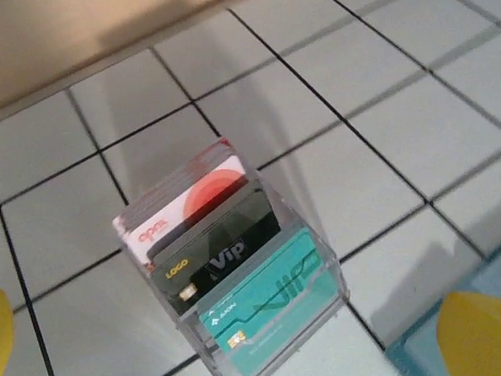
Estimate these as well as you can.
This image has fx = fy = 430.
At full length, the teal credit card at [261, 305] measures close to 83 mm.
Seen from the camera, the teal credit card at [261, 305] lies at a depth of 267 mm.
